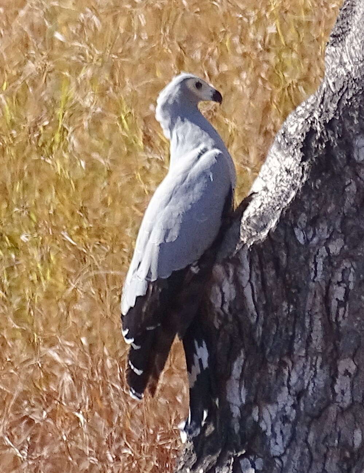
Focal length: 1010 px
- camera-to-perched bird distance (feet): 5
